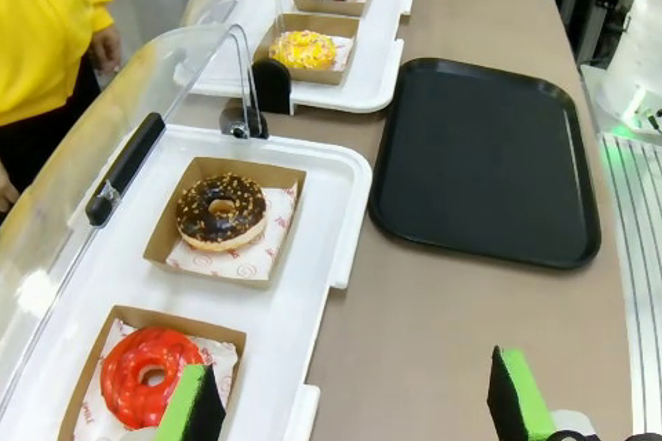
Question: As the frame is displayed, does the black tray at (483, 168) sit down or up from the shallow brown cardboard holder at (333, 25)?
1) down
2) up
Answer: 1

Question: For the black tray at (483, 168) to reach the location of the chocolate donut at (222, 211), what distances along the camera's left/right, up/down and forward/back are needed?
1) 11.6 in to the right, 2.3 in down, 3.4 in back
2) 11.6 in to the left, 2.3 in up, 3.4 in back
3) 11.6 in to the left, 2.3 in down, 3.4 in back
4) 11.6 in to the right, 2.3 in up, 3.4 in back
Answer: 3

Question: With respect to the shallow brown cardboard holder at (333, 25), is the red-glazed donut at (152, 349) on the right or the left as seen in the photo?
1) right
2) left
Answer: 2

